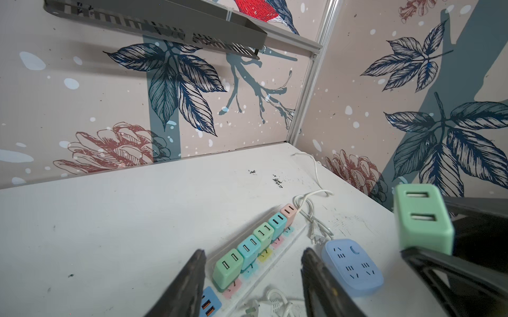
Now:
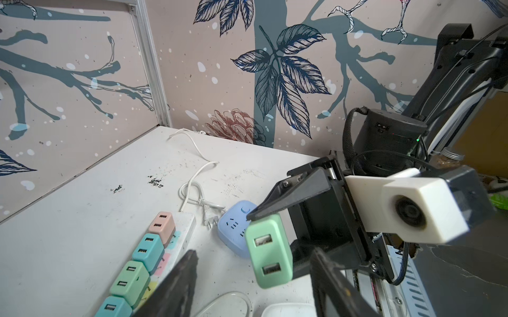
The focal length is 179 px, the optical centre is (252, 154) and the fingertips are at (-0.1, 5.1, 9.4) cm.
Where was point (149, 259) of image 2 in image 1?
[276, 231]
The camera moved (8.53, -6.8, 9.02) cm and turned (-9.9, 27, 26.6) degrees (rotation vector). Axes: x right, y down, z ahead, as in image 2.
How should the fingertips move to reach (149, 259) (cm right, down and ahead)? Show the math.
Same point in image 1: (276, 231)
Lens distortion: small
Corrected for the turn = (276, 231) rotated by (9.9, -27, -26.6) degrees = (218, 199)
Disparity in x = 218 - 149 = 69 px
Pixels from centre = 218 - 252 = -34 px
Depth = (focal length * move right - pixels from centre * move ahead) / disparity = (179 * 8.53 - (-34) * 9.02) / 69 = (1526.87 - (-306.68)) / 69 = 1833.55 / 69 = 26.6 cm
Right of the camera: about -15.4 cm
Down from the camera: about 14.7 cm
From the fingertips = (right, down, depth) - fingertips = (-15.4, 14.7, 26.6) - (-0.1, 5.1, 9.4) = (-15.3, 9.6, 17.2) cm
Would closing now pinch that exact spot? no
